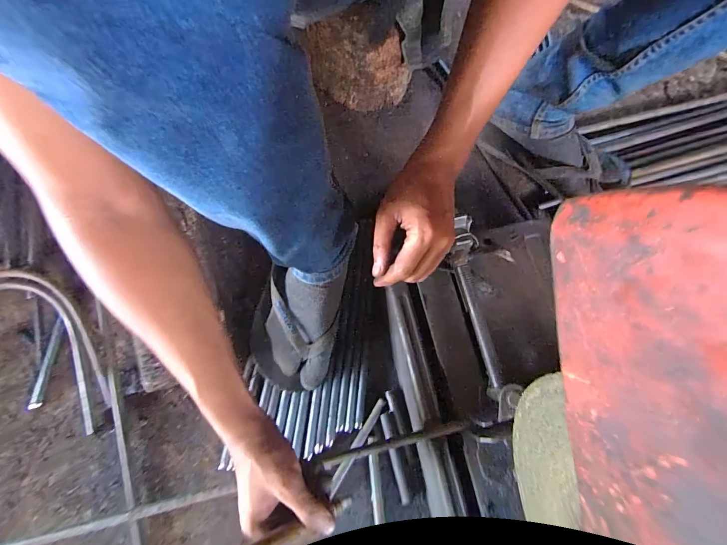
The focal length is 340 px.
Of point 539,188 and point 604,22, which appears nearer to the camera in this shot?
point 604,22

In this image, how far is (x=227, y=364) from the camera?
1.048 feet

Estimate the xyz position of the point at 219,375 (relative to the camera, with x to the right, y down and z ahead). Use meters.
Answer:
(-0.132, 0.095, 0.309)

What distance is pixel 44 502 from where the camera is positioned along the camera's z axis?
438 millimetres

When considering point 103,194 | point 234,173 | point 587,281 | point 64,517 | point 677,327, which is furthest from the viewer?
point 64,517

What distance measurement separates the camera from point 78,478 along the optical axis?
44.5cm

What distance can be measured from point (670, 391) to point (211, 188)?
20.8 cm

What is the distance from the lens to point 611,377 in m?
0.107

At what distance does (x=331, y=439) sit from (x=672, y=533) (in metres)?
0.405

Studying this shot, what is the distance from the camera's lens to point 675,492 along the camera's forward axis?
90mm

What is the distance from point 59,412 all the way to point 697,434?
0.659 metres

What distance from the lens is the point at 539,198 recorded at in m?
0.547

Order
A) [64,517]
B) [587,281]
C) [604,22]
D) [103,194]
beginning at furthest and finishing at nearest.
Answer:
[64,517] → [604,22] → [103,194] → [587,281]

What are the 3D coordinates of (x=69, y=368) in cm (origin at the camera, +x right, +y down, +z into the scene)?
(-41.9, 13.7, 48.0)

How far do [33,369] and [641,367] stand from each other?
66.9cm

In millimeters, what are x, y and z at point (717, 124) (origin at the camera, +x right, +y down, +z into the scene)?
(670, -281, 637)

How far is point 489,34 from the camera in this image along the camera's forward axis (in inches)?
10.46

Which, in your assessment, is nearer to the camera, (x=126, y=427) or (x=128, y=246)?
(x=128, y=246)

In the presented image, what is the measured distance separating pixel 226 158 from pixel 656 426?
19.5 centimetres

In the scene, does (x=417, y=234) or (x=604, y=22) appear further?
(x=604, y=22)

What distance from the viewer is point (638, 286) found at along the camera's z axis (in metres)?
0.094

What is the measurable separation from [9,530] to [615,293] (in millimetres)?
694

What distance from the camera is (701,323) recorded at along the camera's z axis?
3.13 inches
